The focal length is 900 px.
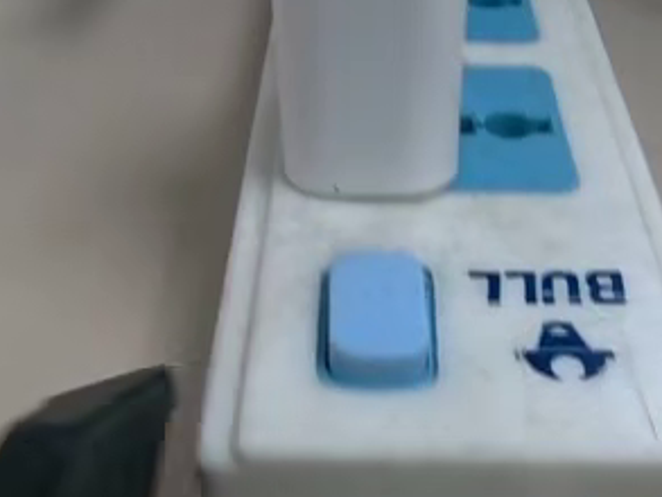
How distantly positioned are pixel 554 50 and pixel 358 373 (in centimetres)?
8.0

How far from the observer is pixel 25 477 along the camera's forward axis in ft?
0.236

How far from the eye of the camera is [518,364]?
0.098 m

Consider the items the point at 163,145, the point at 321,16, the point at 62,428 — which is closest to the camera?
the point at 62,428

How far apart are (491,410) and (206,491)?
0.032m

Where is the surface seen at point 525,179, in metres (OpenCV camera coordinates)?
(0.027, -0.009, 0.123)

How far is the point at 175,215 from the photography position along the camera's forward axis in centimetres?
16.6

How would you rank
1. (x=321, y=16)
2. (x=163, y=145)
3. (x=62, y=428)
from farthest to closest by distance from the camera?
(x=163, y=145)
(x=321, y=16)
(x=62, y=428)

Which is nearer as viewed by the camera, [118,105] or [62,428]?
[62,428]

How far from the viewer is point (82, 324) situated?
0.478 feet

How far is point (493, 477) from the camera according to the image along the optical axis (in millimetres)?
91

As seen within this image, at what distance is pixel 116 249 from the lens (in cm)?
15.9

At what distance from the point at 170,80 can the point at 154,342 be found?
0.257 ft

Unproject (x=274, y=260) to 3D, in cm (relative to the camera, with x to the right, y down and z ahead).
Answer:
(-0.7, 0.2, 11.2)

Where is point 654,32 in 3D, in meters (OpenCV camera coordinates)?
(0.080, -0.053, 0.222)

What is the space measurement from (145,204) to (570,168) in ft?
0.264

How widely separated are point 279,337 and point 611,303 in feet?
0.130

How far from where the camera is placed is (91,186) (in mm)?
173

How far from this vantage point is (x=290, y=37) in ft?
0.355

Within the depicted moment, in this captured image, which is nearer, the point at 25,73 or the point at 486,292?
the point at 486,292

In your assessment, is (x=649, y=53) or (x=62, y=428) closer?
(x=62, y=428)

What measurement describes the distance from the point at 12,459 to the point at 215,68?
0.463 feet

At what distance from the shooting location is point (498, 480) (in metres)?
0.091
